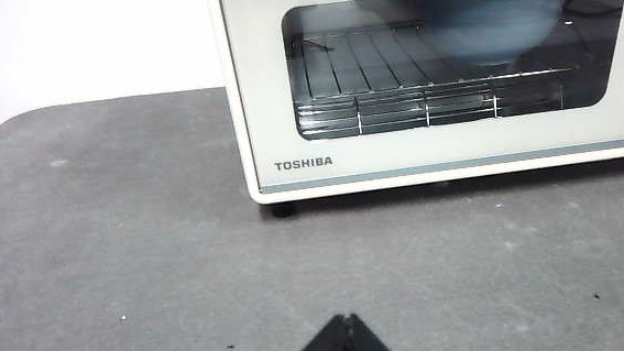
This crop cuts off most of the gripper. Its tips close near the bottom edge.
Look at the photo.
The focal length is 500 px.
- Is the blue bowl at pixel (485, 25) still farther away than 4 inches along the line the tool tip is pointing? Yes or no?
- yes
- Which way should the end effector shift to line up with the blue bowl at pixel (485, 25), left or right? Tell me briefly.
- Easy: right.
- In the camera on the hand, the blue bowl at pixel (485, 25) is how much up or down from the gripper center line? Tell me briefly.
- The blue bowl at pixel (485, 25) is 3.2 inches up.
